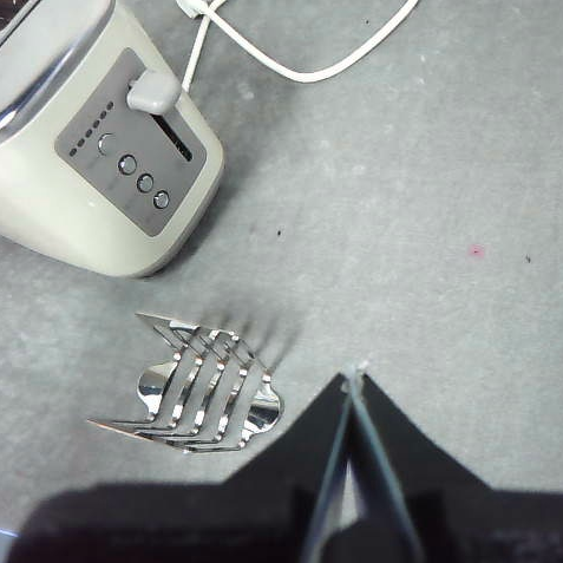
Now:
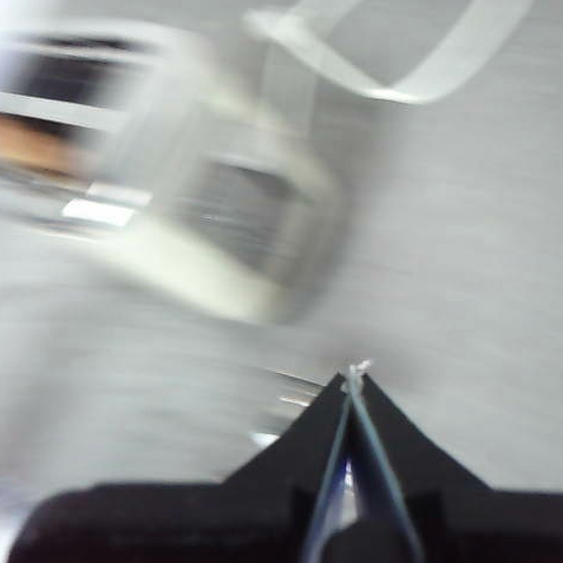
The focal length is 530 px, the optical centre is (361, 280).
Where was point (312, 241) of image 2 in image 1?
[195, 197]
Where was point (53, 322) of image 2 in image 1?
out of view
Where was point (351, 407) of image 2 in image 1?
on the gripper
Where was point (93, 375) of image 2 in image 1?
out of view
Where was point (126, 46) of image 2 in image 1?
out of view
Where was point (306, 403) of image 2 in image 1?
[177, 355]
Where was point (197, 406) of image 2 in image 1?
[53, 359]
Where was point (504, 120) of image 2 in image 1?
[386, 110]
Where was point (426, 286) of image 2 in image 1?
[306, 249]
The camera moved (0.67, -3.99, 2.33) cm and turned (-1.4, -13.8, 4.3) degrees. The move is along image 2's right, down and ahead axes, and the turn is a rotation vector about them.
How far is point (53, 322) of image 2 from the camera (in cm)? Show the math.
Same point in image 1: out of view, so can't triangulate
Depth ≈ 58.0 cm
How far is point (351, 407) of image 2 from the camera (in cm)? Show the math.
Same point in image 1: it moves with the camera, so can't triangulate
Depth ≈ 11.0 cm
